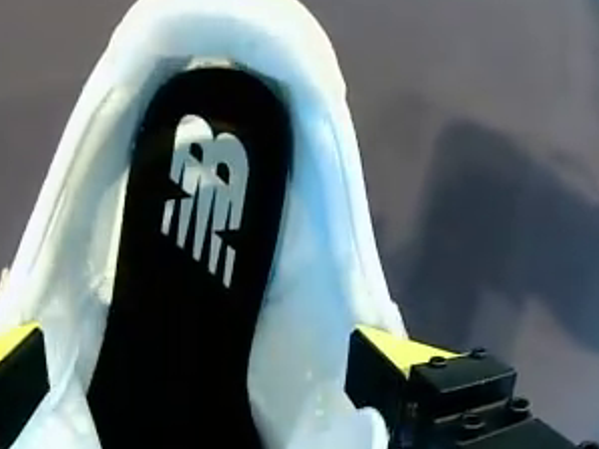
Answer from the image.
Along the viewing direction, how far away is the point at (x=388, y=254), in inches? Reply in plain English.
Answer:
It's 8.6 in away.
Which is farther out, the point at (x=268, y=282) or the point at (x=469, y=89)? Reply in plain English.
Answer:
The point at (x=469, y=89) sits farther back.
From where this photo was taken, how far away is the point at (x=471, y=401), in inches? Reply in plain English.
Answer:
I'd estimate 3.0 in.
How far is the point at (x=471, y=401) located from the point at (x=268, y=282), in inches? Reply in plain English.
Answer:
Straight line: 3.5 in.
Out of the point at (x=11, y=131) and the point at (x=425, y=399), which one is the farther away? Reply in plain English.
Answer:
The point at (x=11, y=131) is further.
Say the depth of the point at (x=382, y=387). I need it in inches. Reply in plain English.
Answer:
Looks like 3.7 in.
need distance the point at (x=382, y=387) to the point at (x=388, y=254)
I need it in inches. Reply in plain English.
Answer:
approx 5.0 in
